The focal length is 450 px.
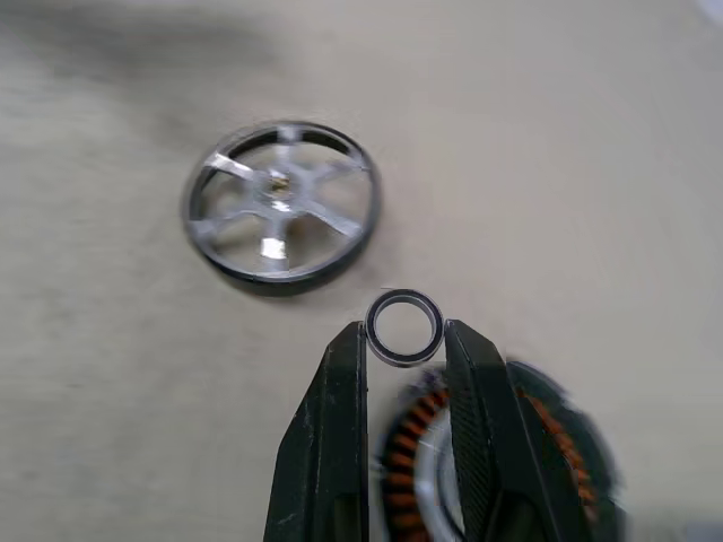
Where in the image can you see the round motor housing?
(584,425)

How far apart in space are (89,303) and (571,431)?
0.176m

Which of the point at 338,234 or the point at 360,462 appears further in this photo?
the point at 338,234

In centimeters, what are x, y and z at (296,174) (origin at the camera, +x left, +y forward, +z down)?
(2.4, 17.8, -3.8)

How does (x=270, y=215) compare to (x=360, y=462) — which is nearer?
(x=360, y=462)

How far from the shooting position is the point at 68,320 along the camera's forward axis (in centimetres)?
16.0

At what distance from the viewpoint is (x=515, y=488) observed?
61 millimetres

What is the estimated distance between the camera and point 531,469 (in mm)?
63

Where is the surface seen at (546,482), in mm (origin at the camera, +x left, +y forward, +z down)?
(-26, 61, 30)

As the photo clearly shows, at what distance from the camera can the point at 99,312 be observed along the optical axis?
16.3 cm

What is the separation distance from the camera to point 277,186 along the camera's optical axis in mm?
176

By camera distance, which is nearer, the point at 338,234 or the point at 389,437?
the point at 389,437

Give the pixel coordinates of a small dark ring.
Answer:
(402, 307)

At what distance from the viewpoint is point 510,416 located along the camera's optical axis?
0.230 feet

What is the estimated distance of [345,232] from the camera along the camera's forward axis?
169mm

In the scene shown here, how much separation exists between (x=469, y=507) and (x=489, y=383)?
20 mm

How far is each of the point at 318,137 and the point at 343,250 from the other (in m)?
0.057

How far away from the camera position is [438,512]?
0.408 ft
